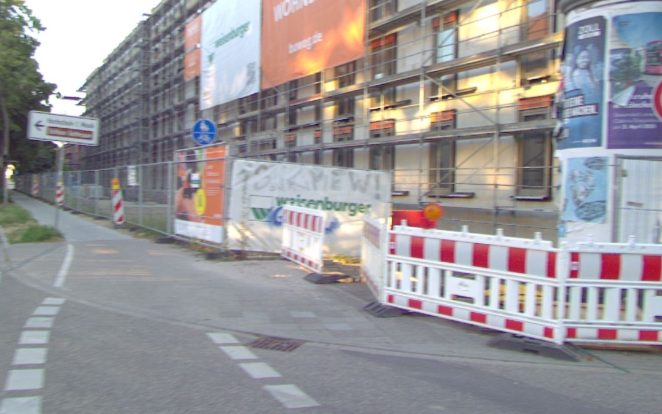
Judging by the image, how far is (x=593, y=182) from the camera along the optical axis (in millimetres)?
8687

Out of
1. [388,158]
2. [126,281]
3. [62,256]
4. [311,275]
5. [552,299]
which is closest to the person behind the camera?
[552,299]

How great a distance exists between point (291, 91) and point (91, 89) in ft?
168

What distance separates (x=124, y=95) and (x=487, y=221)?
52538 mm

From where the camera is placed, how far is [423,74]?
20.2 metres

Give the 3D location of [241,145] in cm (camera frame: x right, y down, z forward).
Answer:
(-523, -347, 3512)

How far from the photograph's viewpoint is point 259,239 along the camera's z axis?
40.0 feet

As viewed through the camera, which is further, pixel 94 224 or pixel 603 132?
pixel 94 224

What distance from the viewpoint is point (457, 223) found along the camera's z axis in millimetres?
20250

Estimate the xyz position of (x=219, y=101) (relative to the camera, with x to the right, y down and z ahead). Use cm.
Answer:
(-647, -595, 3487)

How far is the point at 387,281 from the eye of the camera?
32.0 ft

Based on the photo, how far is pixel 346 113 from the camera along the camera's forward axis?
25733 mm

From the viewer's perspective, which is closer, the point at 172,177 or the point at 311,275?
the point at 311,275

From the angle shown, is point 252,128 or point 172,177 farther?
point 252,128

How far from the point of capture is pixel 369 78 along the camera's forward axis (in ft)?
79.7

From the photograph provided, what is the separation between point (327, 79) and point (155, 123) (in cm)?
2897

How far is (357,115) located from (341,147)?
5.95 ft

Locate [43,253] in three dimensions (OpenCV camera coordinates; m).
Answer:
(-6.05, 0.95, 12.16)

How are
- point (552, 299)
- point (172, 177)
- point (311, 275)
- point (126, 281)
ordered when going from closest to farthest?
1. point (552, 299)
2. point (126, 281)
3. point (311, 275)
4. point (172, 177)

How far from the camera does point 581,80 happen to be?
8.72m

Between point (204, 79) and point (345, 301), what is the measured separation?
31.2 metres

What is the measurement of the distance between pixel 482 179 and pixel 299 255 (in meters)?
9.87

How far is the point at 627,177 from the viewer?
27.6 feet
